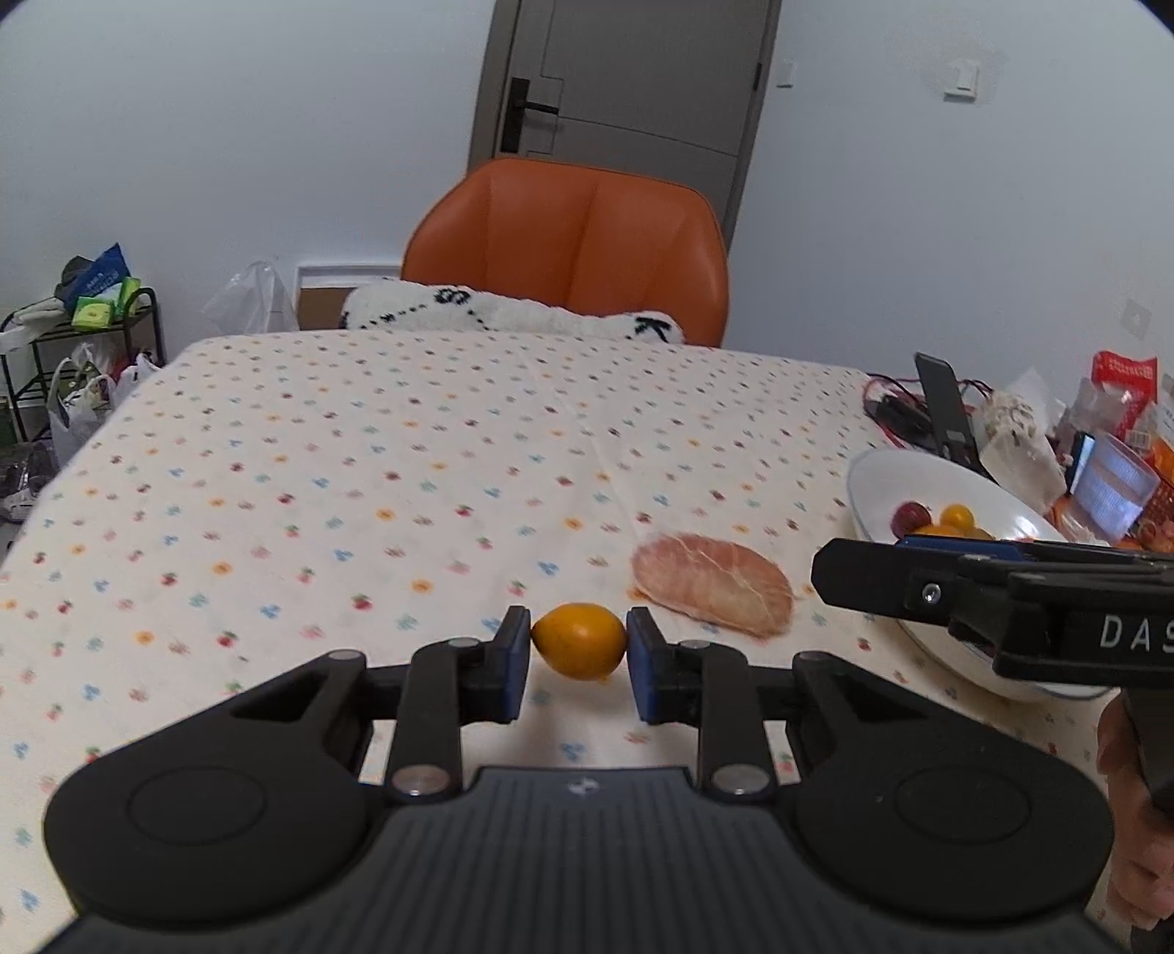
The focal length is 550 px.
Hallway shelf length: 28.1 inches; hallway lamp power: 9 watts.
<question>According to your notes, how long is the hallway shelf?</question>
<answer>28.1 inches</answer>
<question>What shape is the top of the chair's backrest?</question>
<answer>The top of the backrest has rounded corners and a gently curved edge.</answer>
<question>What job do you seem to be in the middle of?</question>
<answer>I seem to be moving pieces of fruit between the table and the bowl.</answer>
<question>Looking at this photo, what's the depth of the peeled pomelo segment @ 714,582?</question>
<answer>about 218 mm</answer>
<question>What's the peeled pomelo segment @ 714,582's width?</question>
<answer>about 36 mm</answer>
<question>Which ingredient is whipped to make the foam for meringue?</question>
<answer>Egg whites</answer>
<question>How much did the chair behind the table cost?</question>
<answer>I can't tell its price from a photo.</answer>
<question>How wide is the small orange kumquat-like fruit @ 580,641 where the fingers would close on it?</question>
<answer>about 24 mm</answer>
